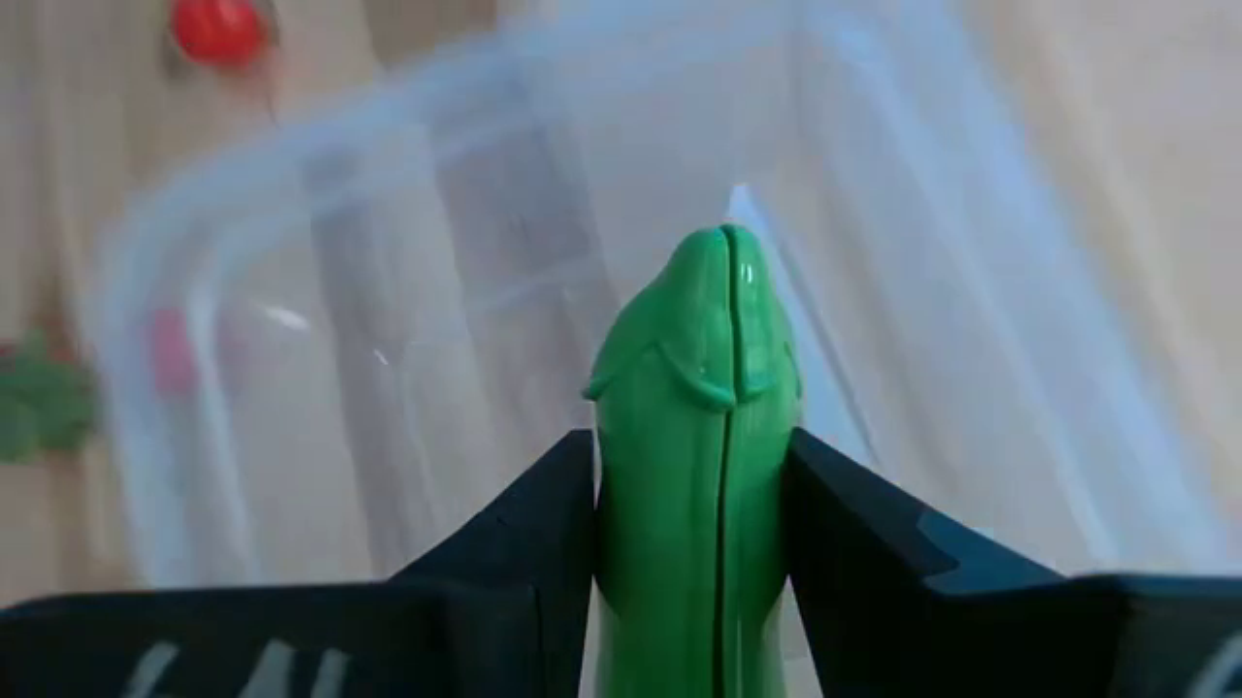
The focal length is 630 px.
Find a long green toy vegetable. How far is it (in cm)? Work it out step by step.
Location: (693, 410)
Opposite edges: (600, 461), (784, 461)
Size in pixels = 784 − 600 = 184 px
Real size ≈ 2.7 cm
Depth = focal length × real size / size in pixels = 630 × 2.7 / 184 = 9.2 cm
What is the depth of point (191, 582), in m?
0.18
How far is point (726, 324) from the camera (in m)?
0.09
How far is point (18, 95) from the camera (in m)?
0.21
